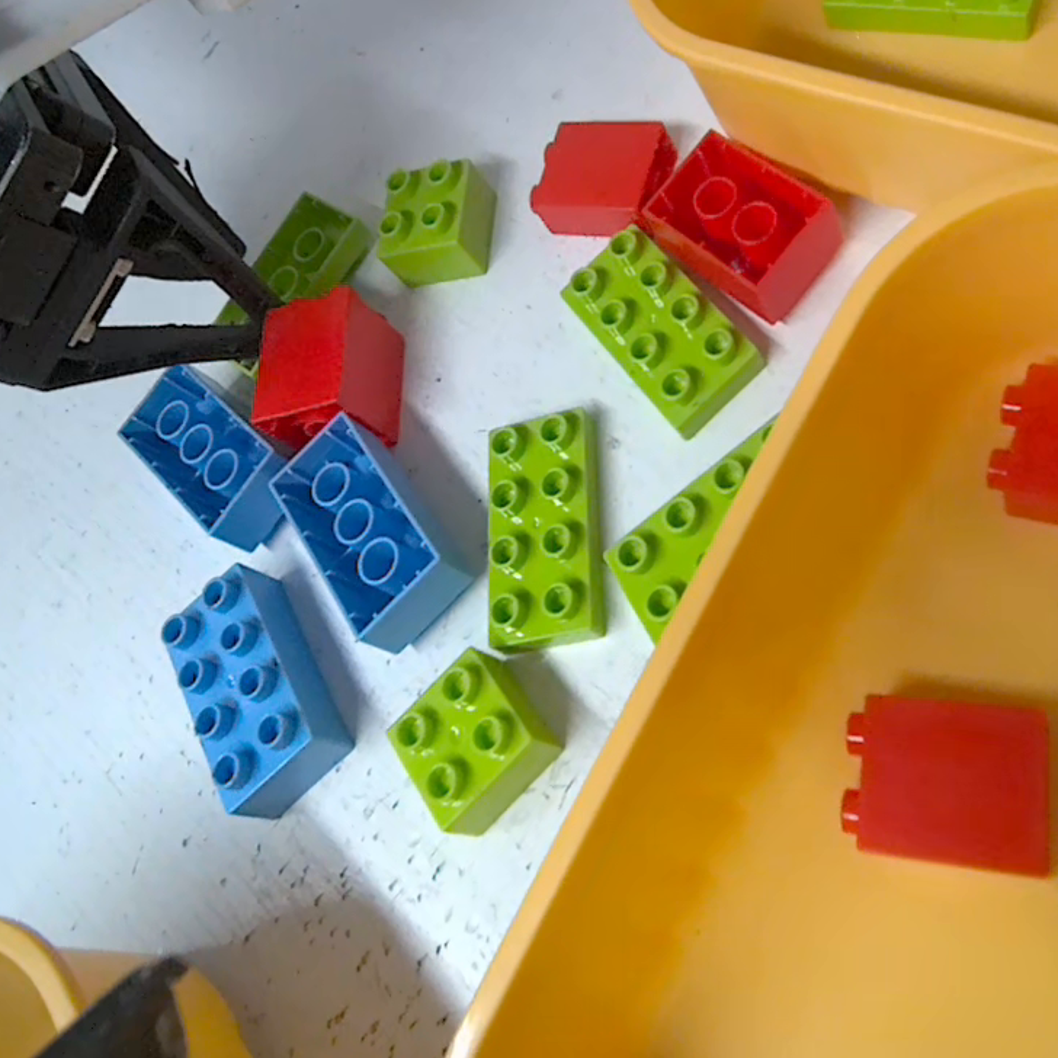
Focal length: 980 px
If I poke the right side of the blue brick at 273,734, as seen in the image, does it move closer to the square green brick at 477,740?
no
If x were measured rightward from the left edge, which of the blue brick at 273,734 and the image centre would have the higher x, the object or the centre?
the centre
